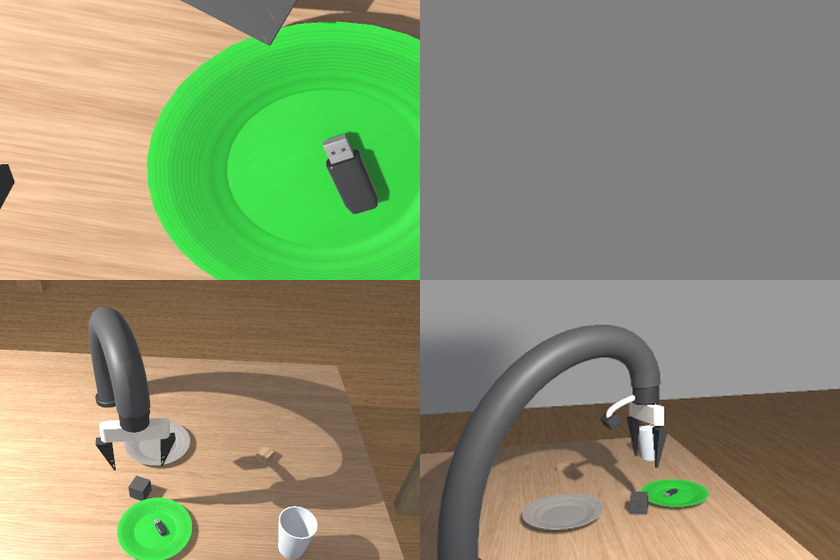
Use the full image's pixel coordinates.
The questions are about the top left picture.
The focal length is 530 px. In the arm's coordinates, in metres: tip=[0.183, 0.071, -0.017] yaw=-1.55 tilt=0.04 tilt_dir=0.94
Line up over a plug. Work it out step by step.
Plug: at (350, 176)
Spot straight below the gripper: (262, 29)
Error right in the image ≈ 0.039 m
Error up in the image ≈ -0.091 m
Image right, in the arm's axes = (cos(yaw), sin(yaw)) = (cos(-1.55), sin(-1.55)) = (0.021, -1.000)
Image up, in the arm's axes = (-sin(yaw), cos(yaw)) = (1.000, 0.021)
Move = error right × image right + error up × image up = 0.039 × (0.021, -1.000) + (-0.091) × (1.000, 0.021) = (-0.090, -0.041) m
Target = tip + move = (0.183, 0.071) + (-0.090, -0.041) = (0.093, 0.030) m
Length of the move = √((-0.090)² + (-0.041)²) = 0.099 m
Lined up before moving (within 0.02 m)? 0.099 ≥ 0.02, so no
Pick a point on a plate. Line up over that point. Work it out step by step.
Plate: at (279, 184)
Spot straight below the gripper: (262, 29)
Error right in the image ≈ 0.003 m
Error up in the image ≈ -0.104 m
Image right, in the arm's axes = (cos(yaw), sin(yaw)) = (cos(-1.55), sin(-1.55)) = (0.021, -1.000)
Image up, in the arm's axes = (-sin(yaw), cos(yaw)) = (1.000, 0.021)
Move = error right × image right + error up × image up = 0.003 × (0.021, -1.000) + (-0.104) × (1.000, 0.021) = (-0.104, -0.005) m
Target = tip + move = (0.183, 0.071) + (-0.104, -0.005) = (0.079, 0.066) m
Length of the move = √((-0.104)² + (-0.005)²) = 0.104 m
Lined up before moving (within 0.02 m)? 0.104 ≥ 0.02, so no
